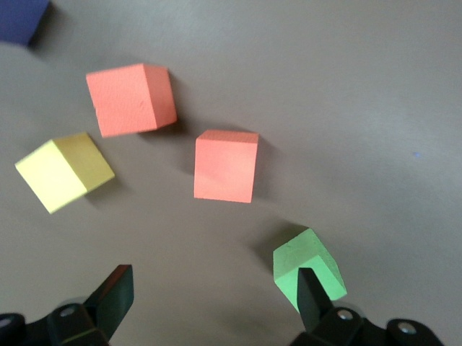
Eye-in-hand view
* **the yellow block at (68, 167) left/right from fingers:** 6.5 in left
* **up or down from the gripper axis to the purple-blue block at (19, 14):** up
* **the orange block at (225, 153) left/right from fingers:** 0.1 in right
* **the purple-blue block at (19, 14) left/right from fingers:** 8.2 in left
